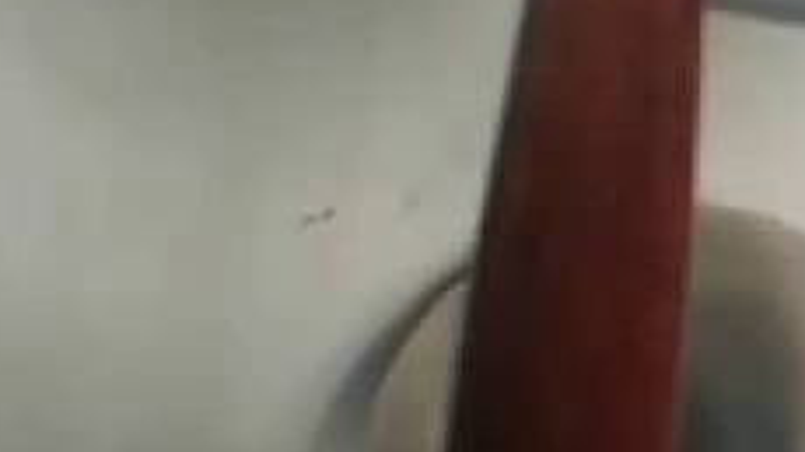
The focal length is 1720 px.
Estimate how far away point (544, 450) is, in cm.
10.2
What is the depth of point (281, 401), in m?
0.220
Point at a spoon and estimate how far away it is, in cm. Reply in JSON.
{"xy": [572, 359], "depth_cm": 10.1}
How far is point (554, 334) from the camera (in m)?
0.101
